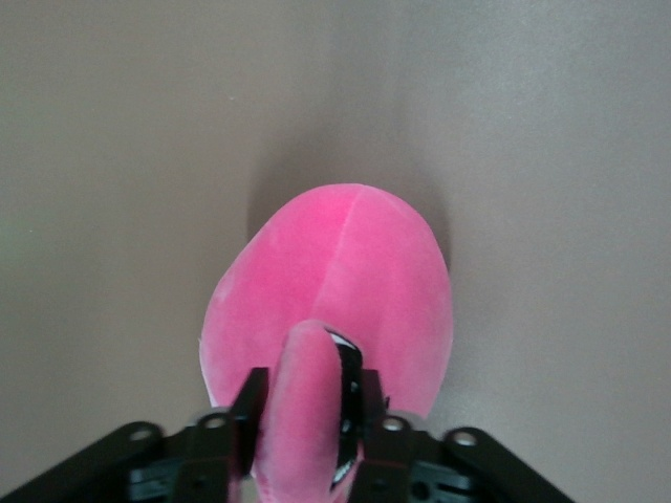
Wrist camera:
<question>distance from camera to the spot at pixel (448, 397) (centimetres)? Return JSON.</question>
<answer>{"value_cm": 29.5}</answer>
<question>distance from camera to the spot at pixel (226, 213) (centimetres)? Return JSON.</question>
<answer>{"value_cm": 30.7}</answer>
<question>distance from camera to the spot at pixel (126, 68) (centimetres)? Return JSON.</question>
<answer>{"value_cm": 30.1}</answer>
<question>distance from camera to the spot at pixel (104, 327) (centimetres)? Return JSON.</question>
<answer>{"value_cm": 36.9}</answer>
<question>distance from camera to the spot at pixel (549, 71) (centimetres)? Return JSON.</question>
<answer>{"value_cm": 23.0}</answer>
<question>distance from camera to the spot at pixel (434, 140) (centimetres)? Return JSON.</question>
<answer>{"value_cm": 25.6}</answer>
